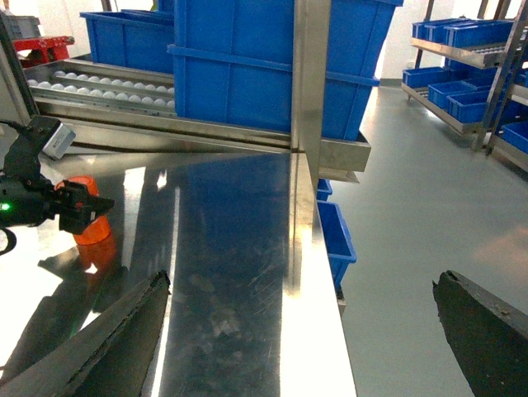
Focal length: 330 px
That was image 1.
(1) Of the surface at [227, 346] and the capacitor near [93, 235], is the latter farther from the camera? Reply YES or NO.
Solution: YES
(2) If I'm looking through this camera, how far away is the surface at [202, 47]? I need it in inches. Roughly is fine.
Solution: 29 in
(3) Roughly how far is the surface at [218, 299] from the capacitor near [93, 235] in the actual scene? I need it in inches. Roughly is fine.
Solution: 8 in
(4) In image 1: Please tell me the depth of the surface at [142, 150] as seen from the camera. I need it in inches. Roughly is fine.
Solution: 31 in
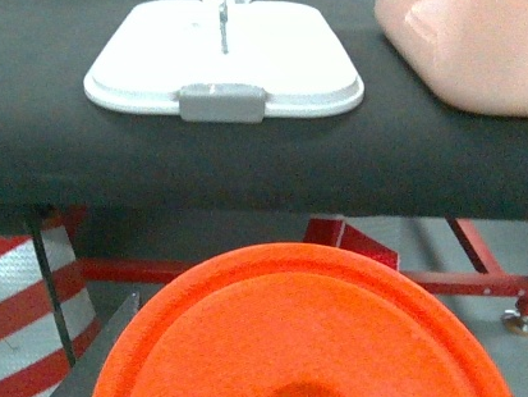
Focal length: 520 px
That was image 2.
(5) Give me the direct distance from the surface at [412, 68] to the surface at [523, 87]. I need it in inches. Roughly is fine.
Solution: 5 in
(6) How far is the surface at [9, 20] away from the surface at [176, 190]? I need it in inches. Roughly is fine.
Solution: 17 in
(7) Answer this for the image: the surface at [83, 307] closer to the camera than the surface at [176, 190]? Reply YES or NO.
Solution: NO
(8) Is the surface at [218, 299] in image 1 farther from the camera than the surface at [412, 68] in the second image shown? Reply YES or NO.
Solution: NO
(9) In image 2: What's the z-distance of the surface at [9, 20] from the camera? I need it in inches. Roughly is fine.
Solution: 25 in
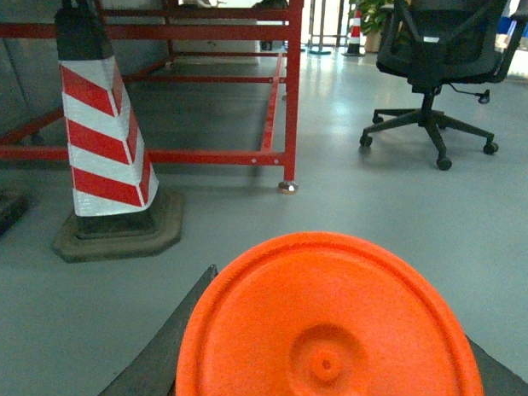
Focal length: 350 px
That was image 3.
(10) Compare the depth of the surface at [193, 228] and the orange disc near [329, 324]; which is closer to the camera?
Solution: The orange disc near [329, 324]
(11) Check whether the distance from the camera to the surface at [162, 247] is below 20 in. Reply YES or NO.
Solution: NO
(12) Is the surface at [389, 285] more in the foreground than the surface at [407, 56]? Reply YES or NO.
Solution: YES
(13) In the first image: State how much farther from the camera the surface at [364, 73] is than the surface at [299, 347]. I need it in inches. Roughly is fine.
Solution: 17 in
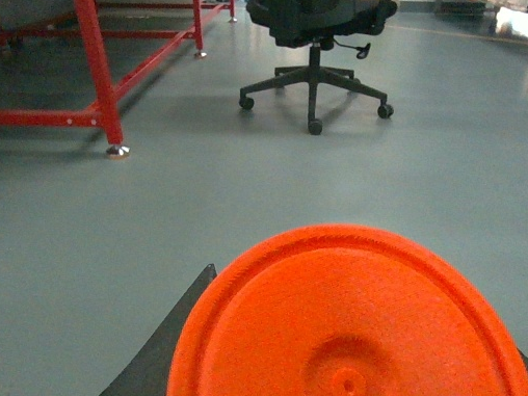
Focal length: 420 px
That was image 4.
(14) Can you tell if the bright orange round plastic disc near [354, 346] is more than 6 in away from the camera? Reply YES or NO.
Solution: NO
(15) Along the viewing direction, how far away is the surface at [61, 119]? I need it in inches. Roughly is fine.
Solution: 55 in
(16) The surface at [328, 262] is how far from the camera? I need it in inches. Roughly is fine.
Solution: 3 in
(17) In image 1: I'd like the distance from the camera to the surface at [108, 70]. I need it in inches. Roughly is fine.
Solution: 45 in
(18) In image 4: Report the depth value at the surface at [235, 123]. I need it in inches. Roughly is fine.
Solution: 67 in
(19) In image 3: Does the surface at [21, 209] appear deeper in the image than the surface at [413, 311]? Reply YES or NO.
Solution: YES
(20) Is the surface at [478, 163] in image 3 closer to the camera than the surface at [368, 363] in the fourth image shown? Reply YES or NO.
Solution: NO
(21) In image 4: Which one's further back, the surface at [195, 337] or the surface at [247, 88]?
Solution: The surface at [247, 88]
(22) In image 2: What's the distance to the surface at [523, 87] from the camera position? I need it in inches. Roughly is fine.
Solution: 15 in
